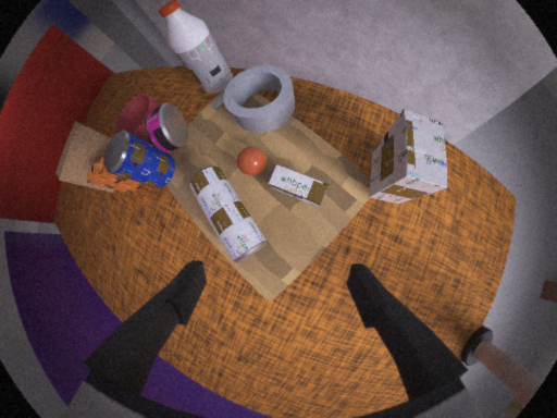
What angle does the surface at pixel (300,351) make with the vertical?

90°

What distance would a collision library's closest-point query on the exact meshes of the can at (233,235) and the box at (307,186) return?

4.5 centimetres

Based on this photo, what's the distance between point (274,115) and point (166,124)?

16.9 centimetres

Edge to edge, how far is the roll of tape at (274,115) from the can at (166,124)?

9.4 centimetres

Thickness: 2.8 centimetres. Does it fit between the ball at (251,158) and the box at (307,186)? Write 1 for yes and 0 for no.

0

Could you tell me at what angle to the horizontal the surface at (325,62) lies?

90°

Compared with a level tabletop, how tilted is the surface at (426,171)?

0°

